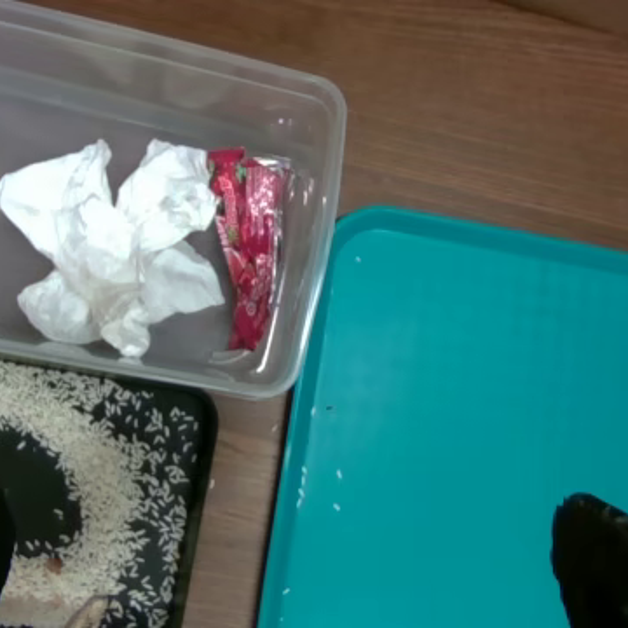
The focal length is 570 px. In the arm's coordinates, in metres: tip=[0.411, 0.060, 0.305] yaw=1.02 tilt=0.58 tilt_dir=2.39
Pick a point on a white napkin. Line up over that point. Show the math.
White napkin: pixel (131, 276)
Going straight down, the gripper lands at: (226, 414)
Offset right in the picture ≈ -0.062 m
Offset up in the picture ≈ 0.088 m
Picture right, in the arm's axes = (cos(yaw), sin(yaw)) = (cos(1.02), sin(1.02)) = (0.523, 0.852)
Picture up, in the arm's axes = (-sin(yaw), cos(yaw)) = (-0.852, 0.523)
Move = offset right × picture right + offset up × picture up = -0.062 × (0.523, 0.852) + 0.088 × (-0.852, 0.523) = (-0.107, -0.007) m
Goal = tip + move = (0.411, 0.060) + (-0.107, -0.007) = (0.304, 0.053) m
Distance to move = √((-0.107)² + (-0.007)²) = 0.107 m
Lined up before moving (within 0.02 m)? 0.107 ≥ 0.02, so no
